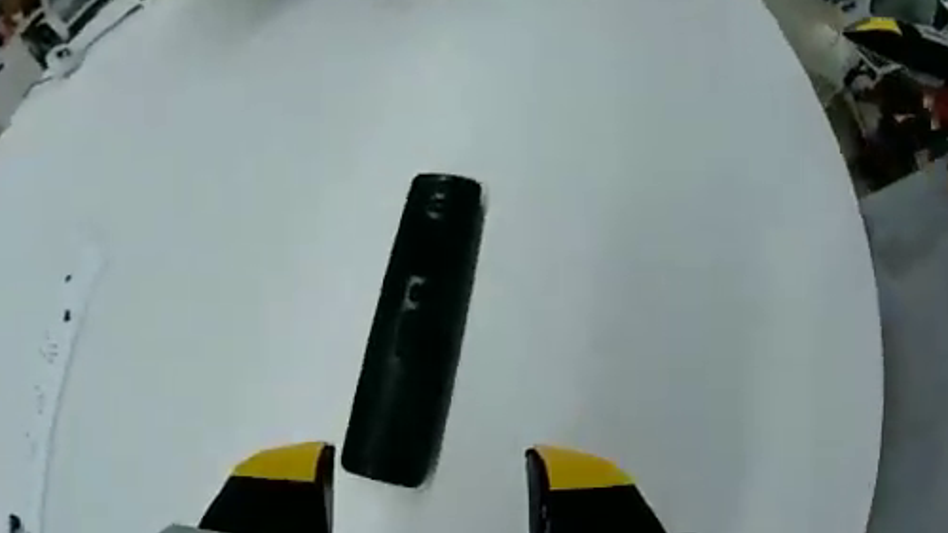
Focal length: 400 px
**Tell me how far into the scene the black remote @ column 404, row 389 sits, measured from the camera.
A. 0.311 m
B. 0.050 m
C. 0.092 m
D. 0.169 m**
D

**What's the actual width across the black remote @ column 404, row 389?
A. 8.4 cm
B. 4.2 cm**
B

